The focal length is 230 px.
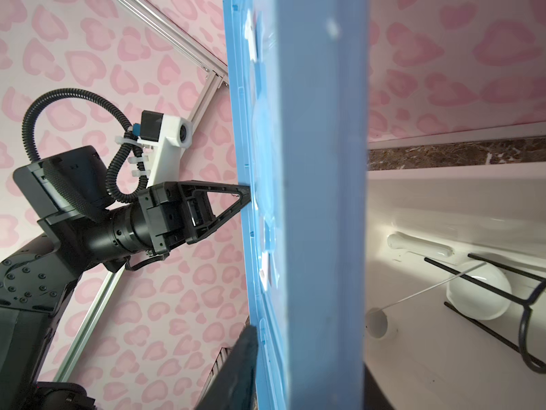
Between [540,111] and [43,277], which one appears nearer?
[43,277]

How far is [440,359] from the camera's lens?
0.916ft

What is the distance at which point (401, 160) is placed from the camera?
0.469m

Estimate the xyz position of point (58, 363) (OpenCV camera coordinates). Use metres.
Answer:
(-0.550, 0.382, 0.637)

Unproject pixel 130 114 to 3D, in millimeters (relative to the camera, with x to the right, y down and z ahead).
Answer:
(-361, -216, 621)

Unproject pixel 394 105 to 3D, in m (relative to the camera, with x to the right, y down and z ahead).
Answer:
(0.243, -0.186, 0.437)

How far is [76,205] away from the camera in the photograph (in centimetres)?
25.8

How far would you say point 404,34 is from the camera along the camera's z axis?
1.010 ft

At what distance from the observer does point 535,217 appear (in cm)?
17.3

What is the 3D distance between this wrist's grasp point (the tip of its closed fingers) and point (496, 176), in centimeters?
19.4

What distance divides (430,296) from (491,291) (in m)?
0.080

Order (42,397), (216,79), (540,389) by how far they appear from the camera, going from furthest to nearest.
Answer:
(216,79), (42,397), (540,389)

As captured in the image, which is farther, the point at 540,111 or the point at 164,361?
the point at 164,361

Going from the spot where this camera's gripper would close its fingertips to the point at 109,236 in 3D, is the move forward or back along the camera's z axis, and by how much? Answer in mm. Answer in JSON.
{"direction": "forward", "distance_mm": 179}

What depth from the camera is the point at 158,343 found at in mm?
730

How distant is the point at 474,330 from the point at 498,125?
305mm

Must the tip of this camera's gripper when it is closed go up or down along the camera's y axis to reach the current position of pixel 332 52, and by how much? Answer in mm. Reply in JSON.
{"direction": "up", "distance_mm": 76}

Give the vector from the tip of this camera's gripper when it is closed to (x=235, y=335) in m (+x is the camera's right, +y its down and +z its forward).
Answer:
(-0.134, 0.379, 0.723)

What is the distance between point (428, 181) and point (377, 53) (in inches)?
9.97

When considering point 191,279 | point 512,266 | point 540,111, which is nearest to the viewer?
point 512,266

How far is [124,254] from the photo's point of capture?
28.5 cm

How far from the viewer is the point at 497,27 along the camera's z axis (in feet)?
0.792

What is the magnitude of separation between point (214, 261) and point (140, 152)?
1.747ft

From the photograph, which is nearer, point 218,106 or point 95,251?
point 95,251

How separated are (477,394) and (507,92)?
0.365m

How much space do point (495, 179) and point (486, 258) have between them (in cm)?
17.8

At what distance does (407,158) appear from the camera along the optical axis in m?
0.456
